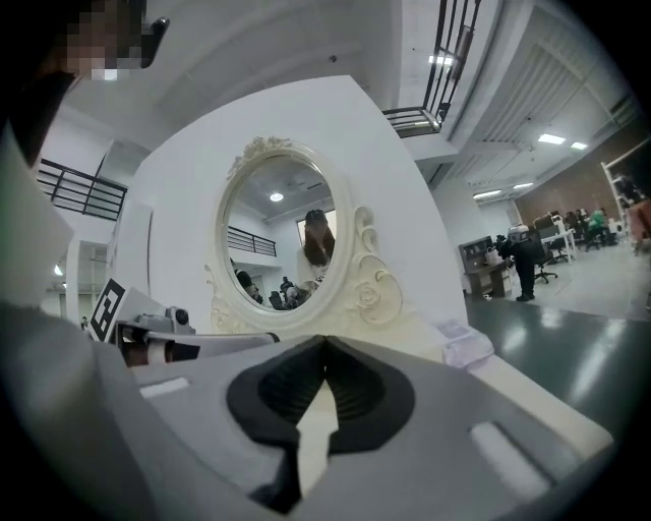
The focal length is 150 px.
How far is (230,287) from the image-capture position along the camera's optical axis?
49.4 centimetres

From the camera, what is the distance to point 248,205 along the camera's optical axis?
55.0 cm

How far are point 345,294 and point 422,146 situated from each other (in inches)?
106.20

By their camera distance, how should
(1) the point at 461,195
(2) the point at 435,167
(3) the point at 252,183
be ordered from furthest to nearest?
(1) the point at 461,195 → (2) the point at 435,167 → (3) the point at 252,183

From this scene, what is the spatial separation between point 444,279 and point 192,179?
4.134 ft

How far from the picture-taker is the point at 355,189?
16.84 inches

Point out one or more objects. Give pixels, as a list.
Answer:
- mirror (281,239)
- clear box (463,346)

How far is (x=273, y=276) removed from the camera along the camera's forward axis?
492mm

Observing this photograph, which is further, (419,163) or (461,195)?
(461,195)

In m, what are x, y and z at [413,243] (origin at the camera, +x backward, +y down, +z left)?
(-0.384, -0.047, -0.239)

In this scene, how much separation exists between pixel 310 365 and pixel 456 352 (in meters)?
0.303

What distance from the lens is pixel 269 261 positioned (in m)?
0.506

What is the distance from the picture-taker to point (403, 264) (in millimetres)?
381

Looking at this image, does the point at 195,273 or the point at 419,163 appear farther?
the point at 419,163

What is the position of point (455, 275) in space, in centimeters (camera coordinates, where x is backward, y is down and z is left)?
(-35.8, 4.0, -36.6)

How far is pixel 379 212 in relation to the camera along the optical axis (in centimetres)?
40.8

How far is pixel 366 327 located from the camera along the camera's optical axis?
370 millimetres

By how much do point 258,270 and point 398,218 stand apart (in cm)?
47.6
